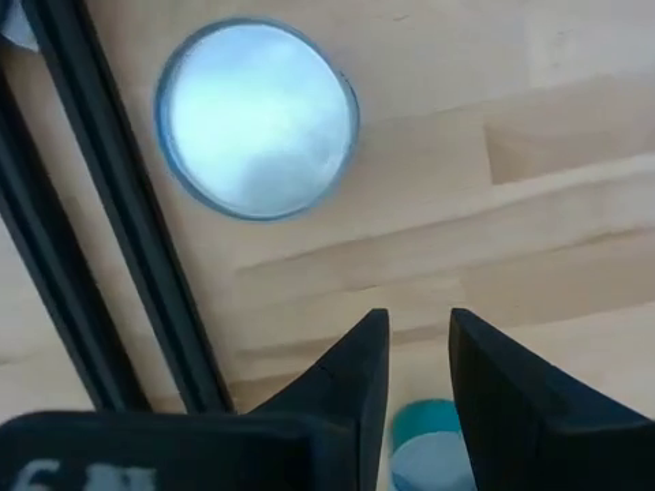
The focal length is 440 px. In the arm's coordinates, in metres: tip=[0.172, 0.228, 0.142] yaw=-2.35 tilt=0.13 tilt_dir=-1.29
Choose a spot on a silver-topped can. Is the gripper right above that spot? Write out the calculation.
Silver-topped can: at (258, 119)
Spot straight below the gripper: (376, 221)
Offset right in the image ≈ -0.046 m
Offset up in the image ≈ 0.053 m
Image right, in the arm's axes = (cos(yaw), sin(yaw)) = (cos(-2.35), sin(-2.35)) = (-0.703, -0.711)
Image up, in the arm's axes = (-sin(yaw), cos(yaw)) = (0.711, -0.703)
Move = offset right × image right + offset up × image up = -0.046 × (-0.703, -0.711) + 0.053 × (0.711, -0.703) = (0.070, -0.005) m
New position = tip + move = (0.172, 0.228) + (0.070, -0.005) = (0.242, 0.223) m
Distance to move = √(0.070² + (-0.005)²) = 0.070 m
Lined up (within 0.02 m)? 0.070 ≥ 0.02, so no
